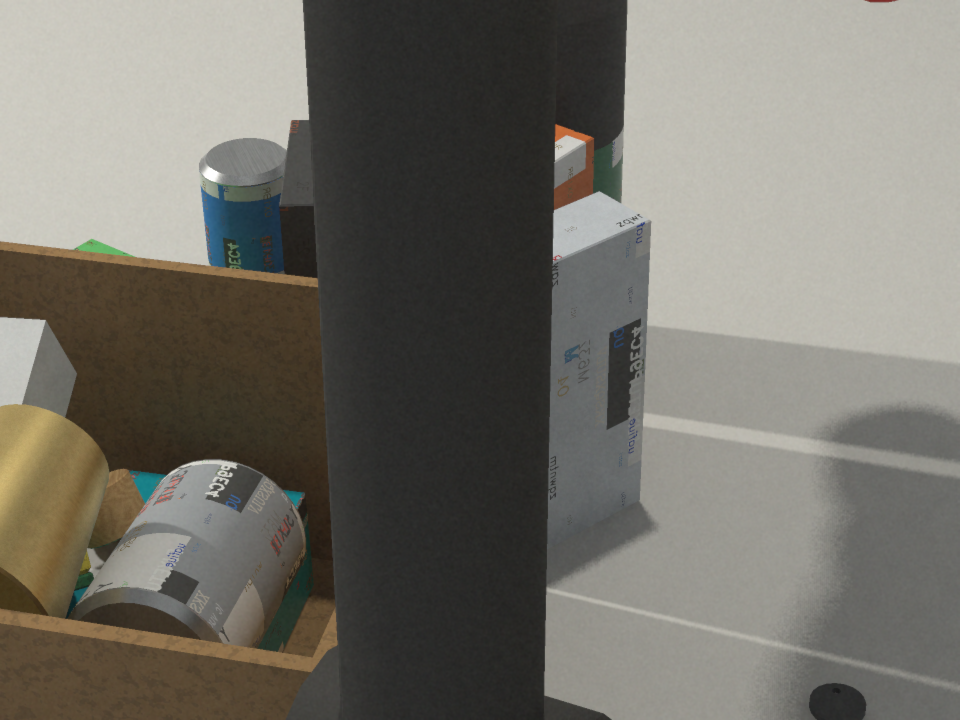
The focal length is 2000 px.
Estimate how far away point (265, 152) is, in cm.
113.0
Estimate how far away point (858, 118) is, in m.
1.45
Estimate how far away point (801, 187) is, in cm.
136.2
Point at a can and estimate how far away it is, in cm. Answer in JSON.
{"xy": [202, 558], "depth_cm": 82.4}
